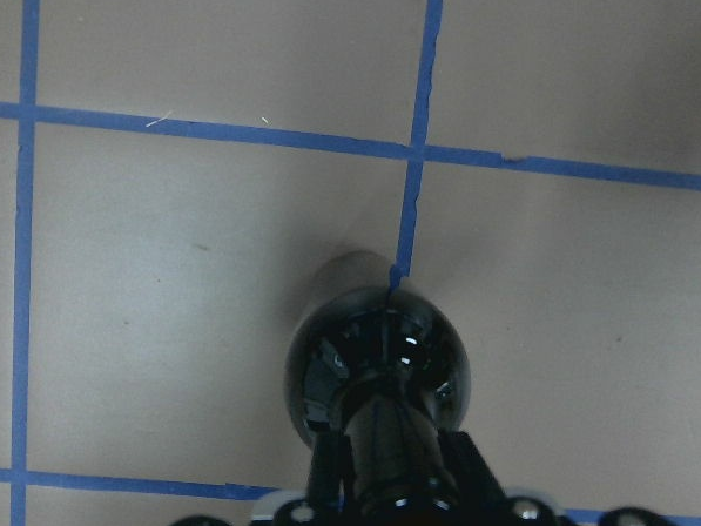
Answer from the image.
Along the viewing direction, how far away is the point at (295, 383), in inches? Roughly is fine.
about 8 in
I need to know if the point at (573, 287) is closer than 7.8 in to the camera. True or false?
false
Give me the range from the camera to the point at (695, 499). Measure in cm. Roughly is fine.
about 39 cm
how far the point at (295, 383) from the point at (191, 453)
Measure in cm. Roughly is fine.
about 20 cm
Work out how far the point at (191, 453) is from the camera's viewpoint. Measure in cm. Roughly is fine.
about 37 cm
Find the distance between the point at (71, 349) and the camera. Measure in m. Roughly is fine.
about 0.35 m
